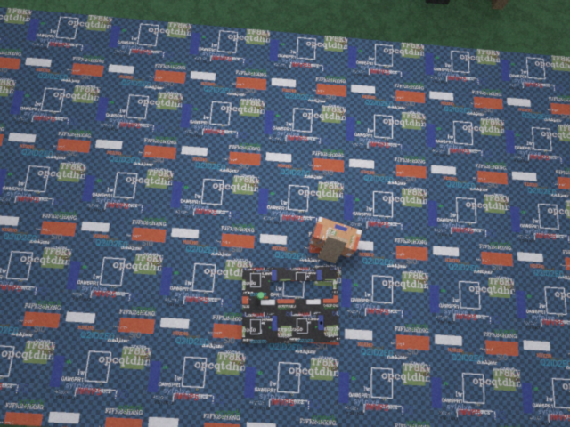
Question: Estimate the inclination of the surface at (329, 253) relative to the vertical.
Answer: 11 deg

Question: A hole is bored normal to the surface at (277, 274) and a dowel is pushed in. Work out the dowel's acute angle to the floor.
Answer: 90 deg

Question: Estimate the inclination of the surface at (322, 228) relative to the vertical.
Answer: 89 deg

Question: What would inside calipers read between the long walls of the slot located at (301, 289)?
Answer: 1.6 inches

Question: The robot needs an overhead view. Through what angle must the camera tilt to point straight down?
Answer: 16 deg

